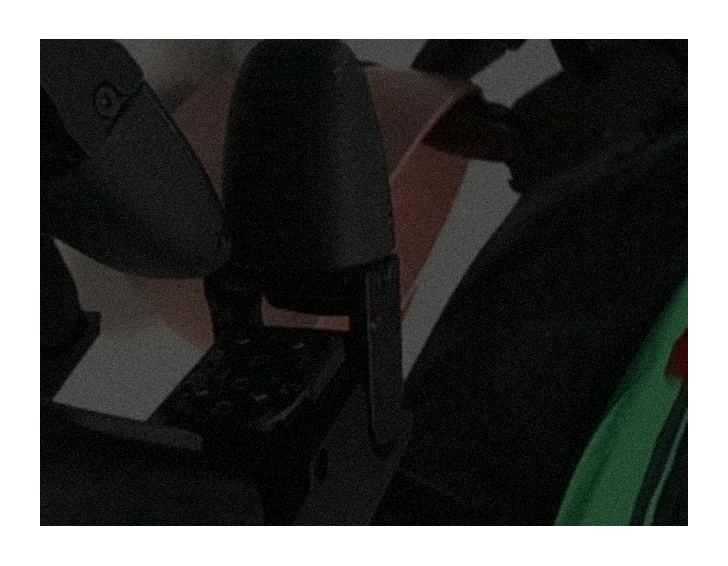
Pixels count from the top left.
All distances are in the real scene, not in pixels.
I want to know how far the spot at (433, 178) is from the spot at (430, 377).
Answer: 57.3 centimeters
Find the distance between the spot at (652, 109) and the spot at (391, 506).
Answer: 76.0 centimeters
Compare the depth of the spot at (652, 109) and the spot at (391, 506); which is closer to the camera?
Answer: the spot at (652, 109)
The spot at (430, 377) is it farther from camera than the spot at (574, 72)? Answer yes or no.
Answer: yes
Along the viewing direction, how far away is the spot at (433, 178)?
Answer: 37.2 centimeters
